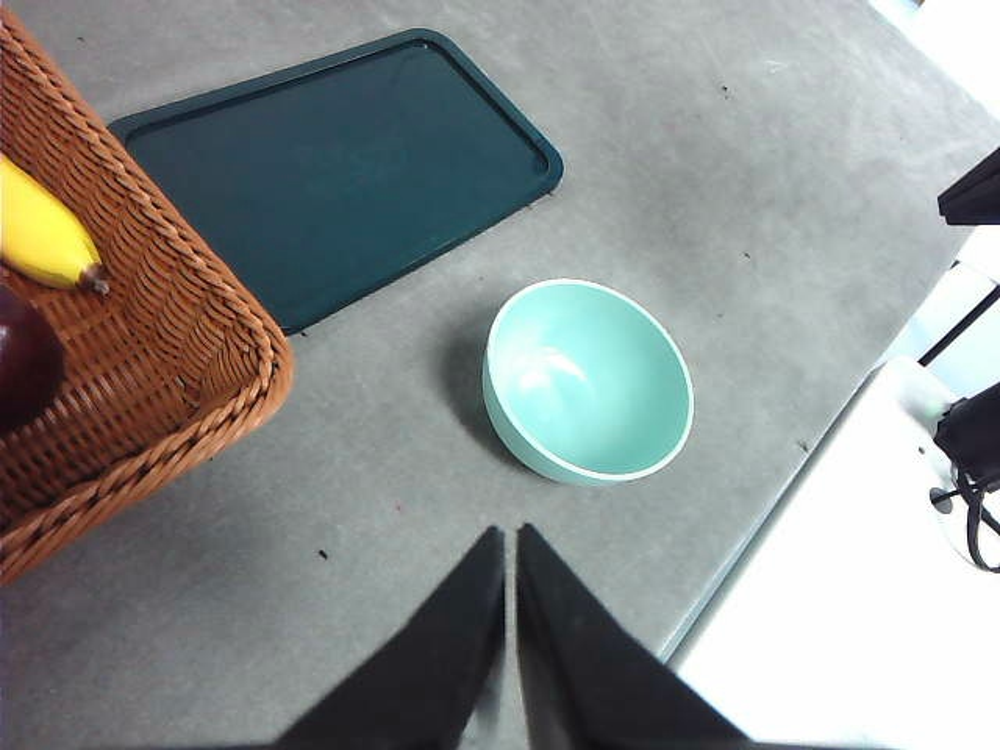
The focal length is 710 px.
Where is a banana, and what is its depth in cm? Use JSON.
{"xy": [47, 242], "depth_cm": 31.5}
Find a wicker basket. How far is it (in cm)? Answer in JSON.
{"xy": [178, 363], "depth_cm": 34.4}
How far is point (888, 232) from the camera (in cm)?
64.2
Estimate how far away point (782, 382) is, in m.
0.505
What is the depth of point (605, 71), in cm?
61.1
